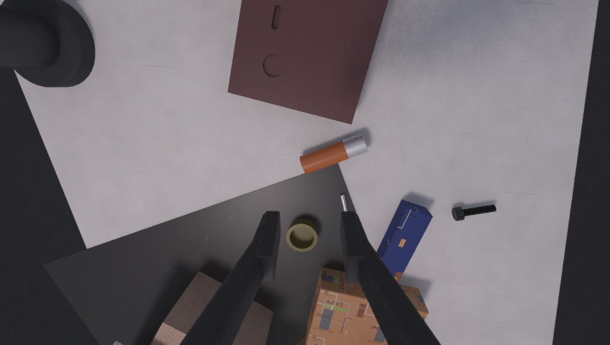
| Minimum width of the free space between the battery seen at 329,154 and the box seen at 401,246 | 7.0 cm |
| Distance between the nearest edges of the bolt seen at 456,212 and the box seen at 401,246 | 2.8 cm |
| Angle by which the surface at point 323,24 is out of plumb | 90° |
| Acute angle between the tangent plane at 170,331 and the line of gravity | 89° |
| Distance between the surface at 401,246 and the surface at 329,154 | 12.8 cm |
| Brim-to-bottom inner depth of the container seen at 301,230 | 1.3 cm |
